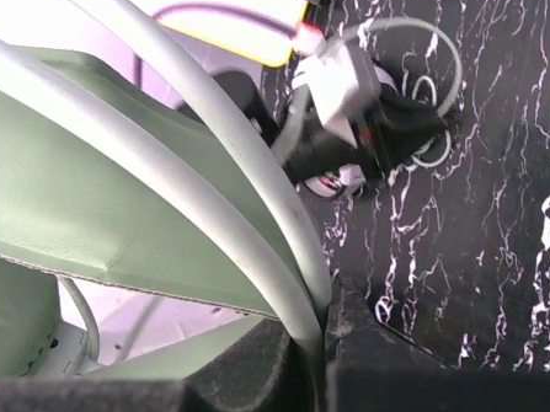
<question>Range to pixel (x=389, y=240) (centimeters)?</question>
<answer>65.9 centimeters or so.</answer>
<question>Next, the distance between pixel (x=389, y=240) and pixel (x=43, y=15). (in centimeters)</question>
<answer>I get 56.5 centimeters.</answer>
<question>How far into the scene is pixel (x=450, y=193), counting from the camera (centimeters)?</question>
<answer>About 57.1 centimeters from the camera.</answer>
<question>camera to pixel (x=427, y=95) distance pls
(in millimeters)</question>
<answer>It's about 599 millimeters away.</answer>
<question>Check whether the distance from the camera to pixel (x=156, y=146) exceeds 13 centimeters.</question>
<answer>no</answer>
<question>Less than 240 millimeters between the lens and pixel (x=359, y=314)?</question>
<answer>yes</answer>
